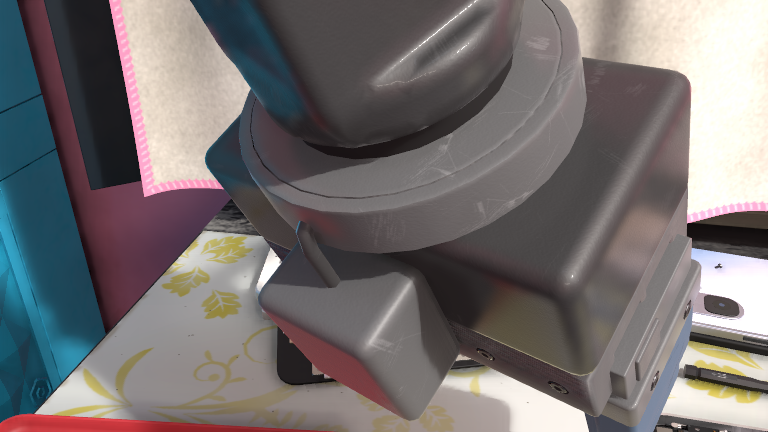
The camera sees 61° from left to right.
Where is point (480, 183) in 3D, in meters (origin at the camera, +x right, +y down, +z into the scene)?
(0.016, -0.005, 0.106)

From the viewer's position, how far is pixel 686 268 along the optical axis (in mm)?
151

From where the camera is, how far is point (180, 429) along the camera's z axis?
0.826 ft

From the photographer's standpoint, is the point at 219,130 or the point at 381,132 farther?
the point at 219,130

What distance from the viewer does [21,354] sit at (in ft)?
2.53

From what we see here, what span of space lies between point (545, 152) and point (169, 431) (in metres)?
0.20

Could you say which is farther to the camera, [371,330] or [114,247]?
[114,247]

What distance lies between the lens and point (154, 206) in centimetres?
85.8

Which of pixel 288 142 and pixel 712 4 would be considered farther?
pixel 712 4

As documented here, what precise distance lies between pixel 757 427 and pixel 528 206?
19.9cm

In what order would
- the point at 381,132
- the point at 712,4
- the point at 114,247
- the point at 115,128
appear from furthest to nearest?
the point at 114,247 > the point at 115,128 > the point at 712,4 > the point at 381,132

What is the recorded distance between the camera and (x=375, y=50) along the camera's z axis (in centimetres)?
9.7

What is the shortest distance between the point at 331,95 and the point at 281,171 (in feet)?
0.09

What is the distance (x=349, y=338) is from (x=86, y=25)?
0.36 m

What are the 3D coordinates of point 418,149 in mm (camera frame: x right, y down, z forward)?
(6, -12, 112)

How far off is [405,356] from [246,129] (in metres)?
0.06

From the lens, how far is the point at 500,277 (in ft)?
0.36

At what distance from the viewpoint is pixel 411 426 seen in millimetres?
260

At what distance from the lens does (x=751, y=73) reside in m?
0.31

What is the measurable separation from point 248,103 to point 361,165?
38 mm

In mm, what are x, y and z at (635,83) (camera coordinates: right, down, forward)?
(47, -25, 122)

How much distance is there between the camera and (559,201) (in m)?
0.11

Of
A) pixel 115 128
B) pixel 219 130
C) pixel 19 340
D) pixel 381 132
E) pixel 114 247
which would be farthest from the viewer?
pixel 114 247
